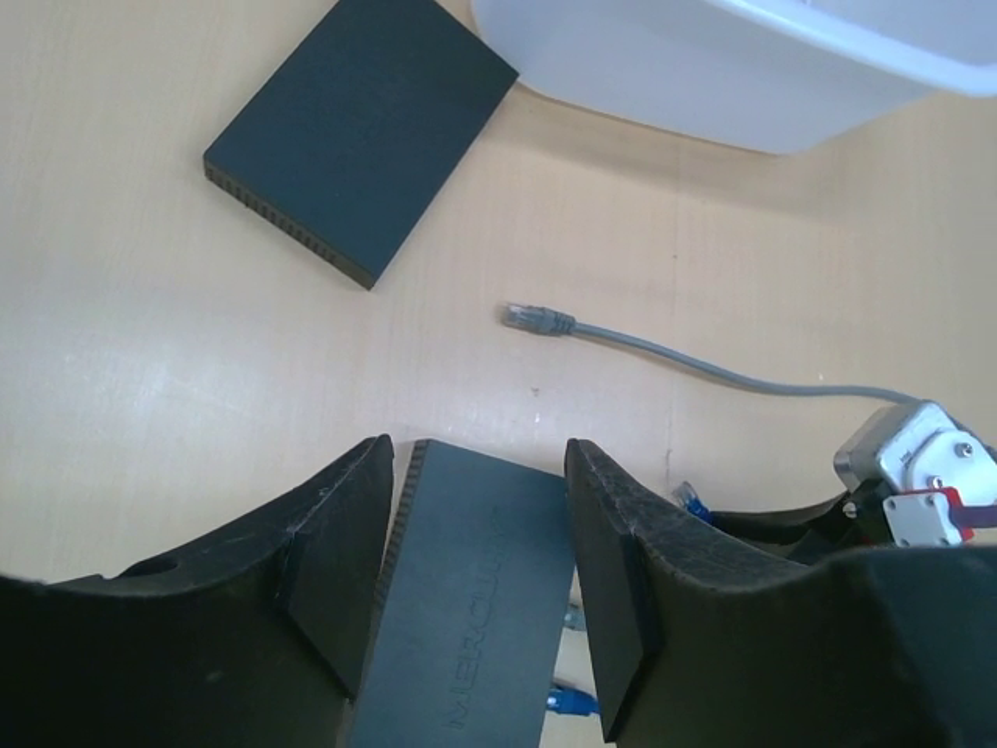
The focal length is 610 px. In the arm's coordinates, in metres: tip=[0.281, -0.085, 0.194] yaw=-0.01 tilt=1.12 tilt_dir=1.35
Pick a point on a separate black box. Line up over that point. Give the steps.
Separate black box: pixel (351, 139)
Where the gripper would land: (354, 477)
Offset right in the image: about -0.014 m
Offset up in the image: about 0.170 m
Image right, in the arm's axes = (cos(yaw), sin(yaw)) = (cos(-0.01), sin(-0.01)) = (1.000, -0.010)
Image up, in the arm's axes = (-sin(yaw), cos(yaw)) = (0.010, 1.000)
Move = offset right * image right + offset up * image up = -0.014 * (1.000, -0.010) + 0.170 * (0.010, 1.000) = (-0.012, 0.170) m
Goal = tip + move = (0.281, -0.085) + (-0.012, 0.170) = (0.269, 0.085) m
Length of the move = sqrt((-0.012)^2 + 0.170^2) = 0.170 m
Lined up before moving (within 0.02 m)? 0.170 >= 0.02, so no
